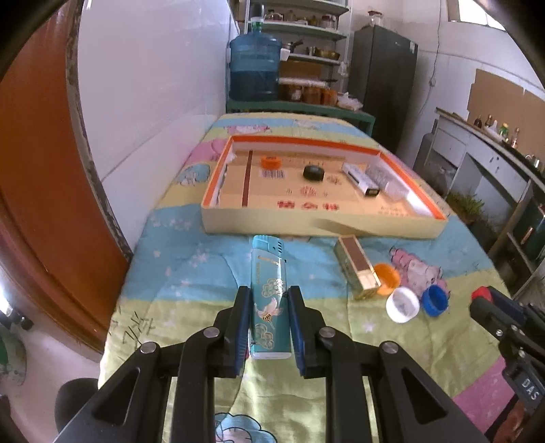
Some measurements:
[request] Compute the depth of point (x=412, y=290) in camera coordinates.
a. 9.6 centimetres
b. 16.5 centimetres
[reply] b
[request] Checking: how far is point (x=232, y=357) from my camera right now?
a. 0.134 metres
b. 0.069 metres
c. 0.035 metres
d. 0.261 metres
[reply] b
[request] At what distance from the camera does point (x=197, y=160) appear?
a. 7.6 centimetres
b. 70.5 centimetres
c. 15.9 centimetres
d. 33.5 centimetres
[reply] d
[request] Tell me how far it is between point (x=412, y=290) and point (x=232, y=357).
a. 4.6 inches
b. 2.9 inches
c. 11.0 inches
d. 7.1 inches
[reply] d
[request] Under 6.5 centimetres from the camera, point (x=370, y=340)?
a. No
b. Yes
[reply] a
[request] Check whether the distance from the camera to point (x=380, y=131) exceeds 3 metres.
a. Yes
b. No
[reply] b
